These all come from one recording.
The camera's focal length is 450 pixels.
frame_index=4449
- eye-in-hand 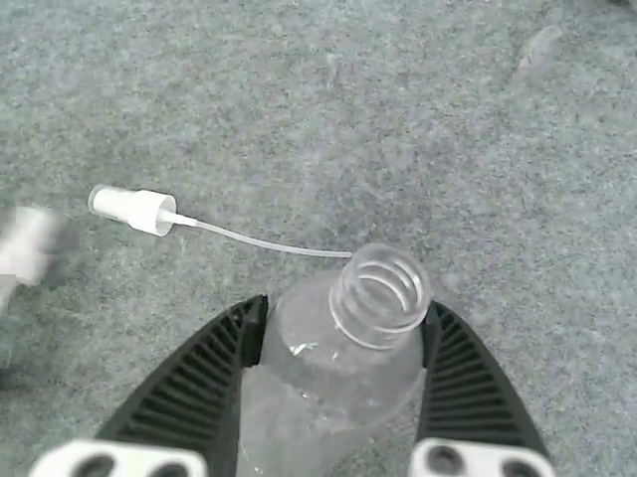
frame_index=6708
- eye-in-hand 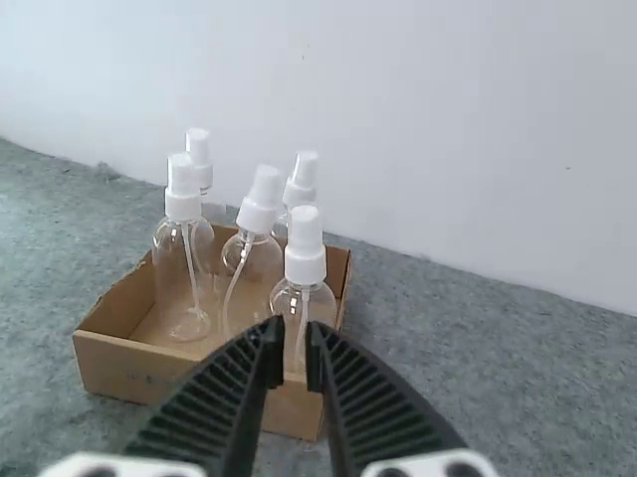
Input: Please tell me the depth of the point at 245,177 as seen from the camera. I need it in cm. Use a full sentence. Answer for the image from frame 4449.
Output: In camera coordinates, the point at 245,177 has a depth of 29.6 centimeters.
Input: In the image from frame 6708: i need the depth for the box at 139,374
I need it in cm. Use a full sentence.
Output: The scene depth at the box at 139,374 is 27.6 centimeters.
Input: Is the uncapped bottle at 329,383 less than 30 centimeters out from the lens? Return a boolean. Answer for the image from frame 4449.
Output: true
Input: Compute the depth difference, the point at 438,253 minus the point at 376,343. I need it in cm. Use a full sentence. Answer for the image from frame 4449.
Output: Relative to the point at 376,343, the point at 438,253 is further back by 16.3 centimeters.
